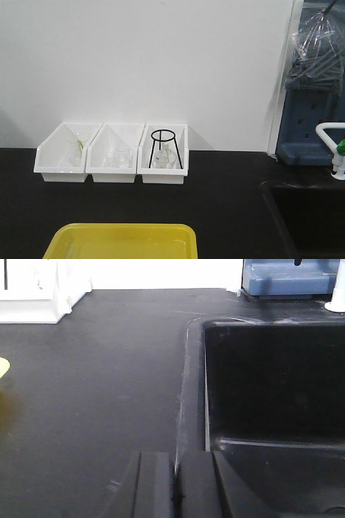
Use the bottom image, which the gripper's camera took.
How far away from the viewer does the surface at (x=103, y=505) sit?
Roughly 28.8 cm.
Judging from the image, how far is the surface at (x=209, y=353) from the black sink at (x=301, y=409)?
Around 22.2 cm.
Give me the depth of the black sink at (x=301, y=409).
Roughly 68.5 cm.
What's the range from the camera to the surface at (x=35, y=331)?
About 61.9 cm.
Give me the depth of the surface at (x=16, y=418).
Roughly 40.0 cm.
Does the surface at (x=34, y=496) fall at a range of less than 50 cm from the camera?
yes
